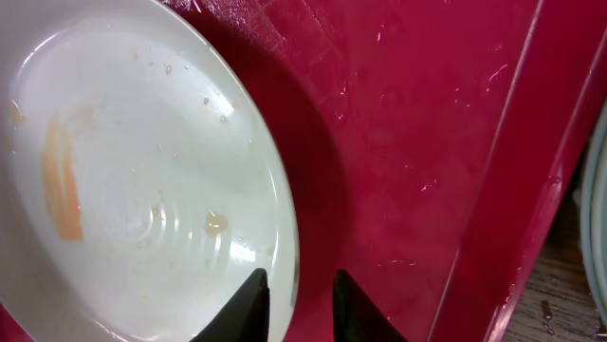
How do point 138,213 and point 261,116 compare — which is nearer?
point 261,116

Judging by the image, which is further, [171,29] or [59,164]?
[59,164]

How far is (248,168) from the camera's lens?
0.115 m

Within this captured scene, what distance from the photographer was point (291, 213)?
4.54 inches

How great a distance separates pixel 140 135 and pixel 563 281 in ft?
0.537

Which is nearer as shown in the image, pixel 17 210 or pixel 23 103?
pixel 23 103

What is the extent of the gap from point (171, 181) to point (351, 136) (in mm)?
77

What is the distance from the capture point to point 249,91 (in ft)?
0.377

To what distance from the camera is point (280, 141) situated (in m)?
0.116

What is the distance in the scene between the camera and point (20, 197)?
161 millimetres

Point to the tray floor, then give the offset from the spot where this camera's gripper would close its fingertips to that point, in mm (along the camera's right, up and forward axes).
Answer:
(408,142), offset (36, 44, 8)

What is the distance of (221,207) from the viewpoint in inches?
4.88

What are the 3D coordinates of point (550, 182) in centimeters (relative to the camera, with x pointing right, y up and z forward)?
(6.8, -0.4, 8.3)

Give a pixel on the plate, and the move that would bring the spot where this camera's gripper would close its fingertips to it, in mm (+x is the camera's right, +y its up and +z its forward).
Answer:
(142, 190), offset (-70, 26, 41)

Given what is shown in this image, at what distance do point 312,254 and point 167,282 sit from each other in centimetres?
7.4

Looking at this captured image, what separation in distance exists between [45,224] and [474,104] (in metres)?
0.207

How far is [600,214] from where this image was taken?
74 millimetres

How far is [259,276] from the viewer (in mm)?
85

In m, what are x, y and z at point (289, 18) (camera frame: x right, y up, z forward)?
(-0.004, 0.051, 0.104)
